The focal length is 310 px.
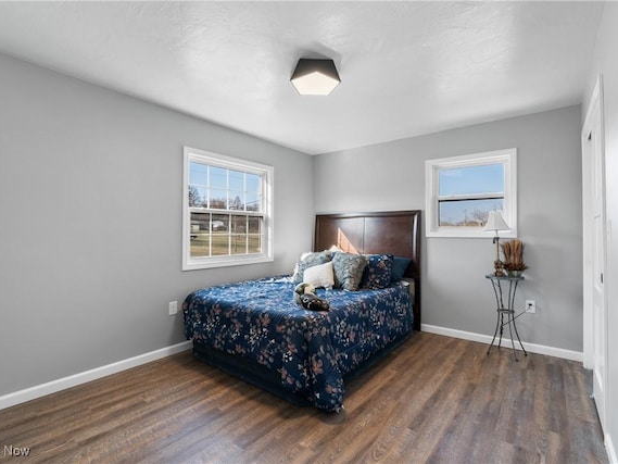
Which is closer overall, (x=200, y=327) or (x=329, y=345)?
(x=329, y=345)

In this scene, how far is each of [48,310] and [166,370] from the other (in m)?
1.04

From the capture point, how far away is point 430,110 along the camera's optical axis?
312cm

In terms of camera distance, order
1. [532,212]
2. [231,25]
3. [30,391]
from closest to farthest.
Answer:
1. [231,25]
2. [30,391]
3. [532,212]

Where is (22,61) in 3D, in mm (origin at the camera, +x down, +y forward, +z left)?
(-1250, 2305, 2099)

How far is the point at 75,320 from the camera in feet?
8.31

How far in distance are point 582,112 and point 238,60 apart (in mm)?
3084

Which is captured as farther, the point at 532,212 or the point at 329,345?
the point at 532,212

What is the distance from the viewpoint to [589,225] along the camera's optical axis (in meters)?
2.63

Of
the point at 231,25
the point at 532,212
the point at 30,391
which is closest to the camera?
the point at 231,25

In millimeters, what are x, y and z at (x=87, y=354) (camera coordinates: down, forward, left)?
(1015, 2590, 1832)

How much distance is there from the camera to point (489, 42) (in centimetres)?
200

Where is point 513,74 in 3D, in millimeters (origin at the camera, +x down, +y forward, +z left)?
(-1253, 2396, -1624)

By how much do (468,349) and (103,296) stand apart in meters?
3.55

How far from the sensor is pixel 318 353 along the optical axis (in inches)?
82.8

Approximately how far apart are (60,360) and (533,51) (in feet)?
13.7

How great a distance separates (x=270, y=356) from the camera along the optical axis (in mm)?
2304

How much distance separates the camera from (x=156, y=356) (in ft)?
9.94

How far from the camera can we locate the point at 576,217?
2890 millimetres

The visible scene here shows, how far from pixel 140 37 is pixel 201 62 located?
15.8 inches

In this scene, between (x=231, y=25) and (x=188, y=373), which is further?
(x=188, y=373)

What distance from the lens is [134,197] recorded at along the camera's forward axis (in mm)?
2900

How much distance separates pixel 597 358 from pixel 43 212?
424cm
